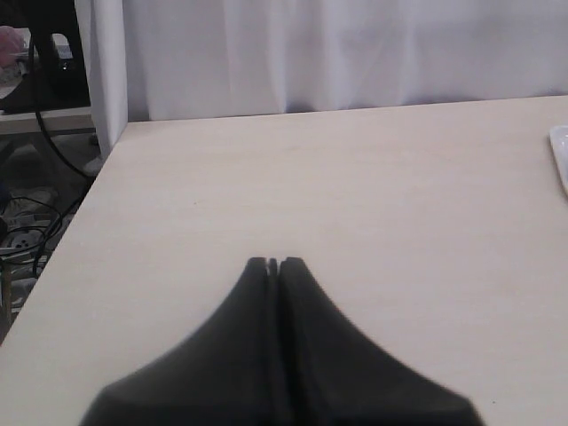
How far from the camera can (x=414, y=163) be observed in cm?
53.7

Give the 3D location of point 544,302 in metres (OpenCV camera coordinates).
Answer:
(0.206, 0.086, 0.347)

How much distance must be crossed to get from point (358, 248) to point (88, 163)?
1.875 ft

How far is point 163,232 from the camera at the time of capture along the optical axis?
0.44 meters

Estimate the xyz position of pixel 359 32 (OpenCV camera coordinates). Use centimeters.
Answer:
(11.1, -23.0, 62.9)

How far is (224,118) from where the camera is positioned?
676 millimetres

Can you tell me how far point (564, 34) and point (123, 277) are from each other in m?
0.69

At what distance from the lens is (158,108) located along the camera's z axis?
0.67 metres

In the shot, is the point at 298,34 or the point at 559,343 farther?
the point at 298,34

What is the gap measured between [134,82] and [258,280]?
0.62 metres

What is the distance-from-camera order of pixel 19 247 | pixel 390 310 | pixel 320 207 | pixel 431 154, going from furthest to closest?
pixel 19 247 > pixel 431 154 > pixel 320 207 > pixel 390 310

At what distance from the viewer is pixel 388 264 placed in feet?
1.28

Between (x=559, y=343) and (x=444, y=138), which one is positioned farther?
(x=444, y=138)

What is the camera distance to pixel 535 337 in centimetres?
32.0

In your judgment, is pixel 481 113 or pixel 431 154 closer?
pixel 431 154

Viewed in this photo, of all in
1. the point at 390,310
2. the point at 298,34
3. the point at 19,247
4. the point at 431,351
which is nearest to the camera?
the point at 431,351

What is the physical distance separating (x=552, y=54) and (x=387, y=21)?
0.872ft

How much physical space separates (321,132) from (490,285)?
12.77 inches

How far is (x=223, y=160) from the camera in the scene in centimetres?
56.4

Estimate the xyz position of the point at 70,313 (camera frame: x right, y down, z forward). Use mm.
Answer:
(-172, 98, 358)

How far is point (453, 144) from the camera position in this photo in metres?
0.57

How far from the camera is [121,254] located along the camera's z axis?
0.42 m

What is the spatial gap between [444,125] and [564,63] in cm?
23.6
